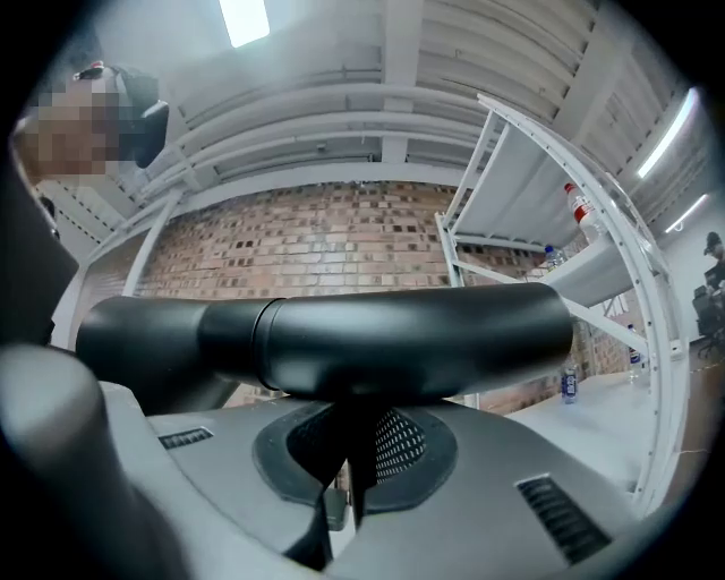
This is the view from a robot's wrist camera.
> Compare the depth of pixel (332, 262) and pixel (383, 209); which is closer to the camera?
pixel (332, 262)
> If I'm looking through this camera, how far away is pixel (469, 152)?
approx. 125.4 cm
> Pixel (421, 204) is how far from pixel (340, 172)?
approx. 64.9 cm
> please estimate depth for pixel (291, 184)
approx. 110.2 cm
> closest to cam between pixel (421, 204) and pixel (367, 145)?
pixel (421, 204)
